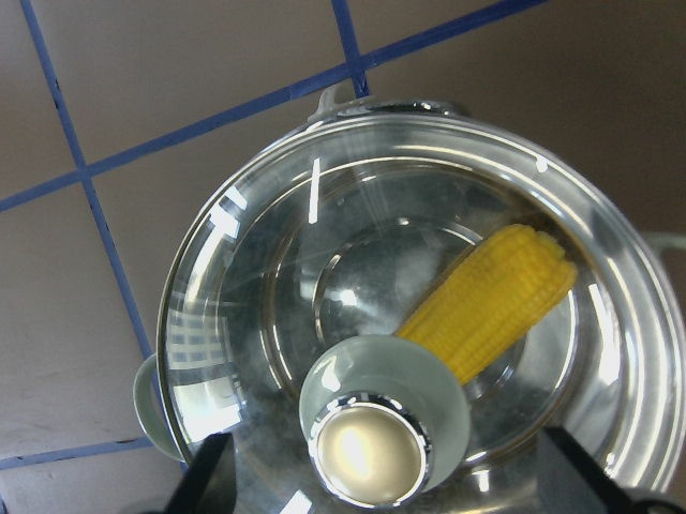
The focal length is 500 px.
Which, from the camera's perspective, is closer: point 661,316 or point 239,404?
point 661,316

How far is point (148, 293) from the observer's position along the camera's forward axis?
41.6cm

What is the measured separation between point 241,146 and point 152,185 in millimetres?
85

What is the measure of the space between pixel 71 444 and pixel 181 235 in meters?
0.25

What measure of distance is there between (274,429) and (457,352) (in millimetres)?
115

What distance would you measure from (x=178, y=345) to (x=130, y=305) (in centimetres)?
19.5

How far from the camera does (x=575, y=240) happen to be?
8.40 inches

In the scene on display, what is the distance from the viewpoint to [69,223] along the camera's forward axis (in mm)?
423

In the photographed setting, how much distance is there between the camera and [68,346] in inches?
17.64

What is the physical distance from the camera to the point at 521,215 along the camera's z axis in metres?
0.24

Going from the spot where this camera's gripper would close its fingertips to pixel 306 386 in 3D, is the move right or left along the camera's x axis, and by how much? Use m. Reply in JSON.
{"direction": "left", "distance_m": 0.029}

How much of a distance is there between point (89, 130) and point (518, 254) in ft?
1.15

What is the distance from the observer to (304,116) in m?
0.35

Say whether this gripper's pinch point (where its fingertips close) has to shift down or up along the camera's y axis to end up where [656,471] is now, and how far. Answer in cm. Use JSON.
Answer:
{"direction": "down", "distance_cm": 3.2}

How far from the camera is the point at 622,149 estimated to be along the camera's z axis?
306 millimetres

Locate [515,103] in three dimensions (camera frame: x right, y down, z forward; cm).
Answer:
(10.6, -9.7, 31.7)

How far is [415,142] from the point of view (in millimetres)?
217

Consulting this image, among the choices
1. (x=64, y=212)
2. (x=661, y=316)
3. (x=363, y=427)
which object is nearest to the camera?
(x=363, y=427)

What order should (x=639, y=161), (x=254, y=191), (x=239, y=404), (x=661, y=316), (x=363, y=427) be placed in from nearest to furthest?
(x=363, y=427)
(x=661, y=316)
(x=254, y=191)
(x=239, y=404)
(x=639, y=161)

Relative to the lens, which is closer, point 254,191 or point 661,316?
point 661,316

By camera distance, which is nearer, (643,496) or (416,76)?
(643,496)

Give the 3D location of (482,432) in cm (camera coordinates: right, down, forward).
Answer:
(8.3, 11.1, 30.7)

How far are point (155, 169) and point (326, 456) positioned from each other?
29.6 cm

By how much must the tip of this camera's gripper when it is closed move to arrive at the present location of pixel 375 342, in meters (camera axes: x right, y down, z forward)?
(-0.001, -0.026, 0.031)

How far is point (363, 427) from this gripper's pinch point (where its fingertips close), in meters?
0.01

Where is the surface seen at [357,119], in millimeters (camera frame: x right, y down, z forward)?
(3, -58, 214)

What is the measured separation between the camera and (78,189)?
1.361 ft
